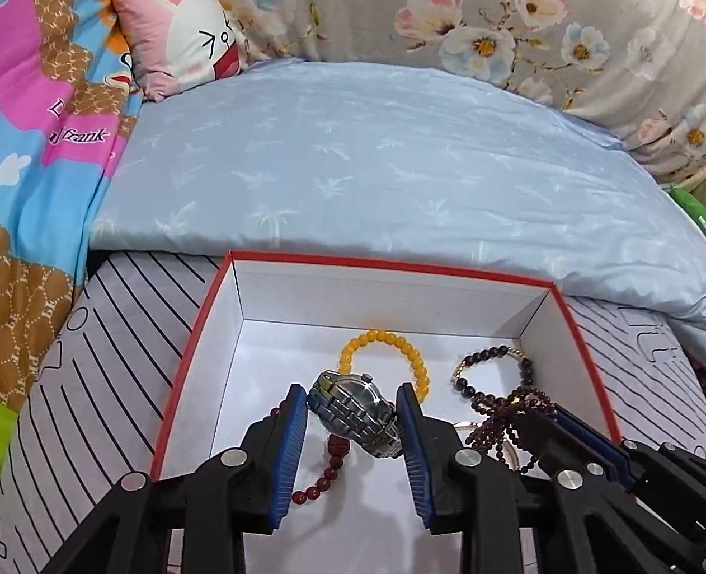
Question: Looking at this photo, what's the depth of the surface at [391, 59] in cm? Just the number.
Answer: 81.8

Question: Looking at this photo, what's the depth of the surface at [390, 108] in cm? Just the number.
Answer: 57.0

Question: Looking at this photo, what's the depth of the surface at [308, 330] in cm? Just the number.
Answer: 24.5

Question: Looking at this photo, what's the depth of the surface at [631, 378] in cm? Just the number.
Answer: 23.4

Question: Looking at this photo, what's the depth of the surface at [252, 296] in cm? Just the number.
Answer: 22.9

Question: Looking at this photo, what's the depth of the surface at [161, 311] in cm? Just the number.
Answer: 23.9

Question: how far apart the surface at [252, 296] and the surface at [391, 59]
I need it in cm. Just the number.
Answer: 89.5

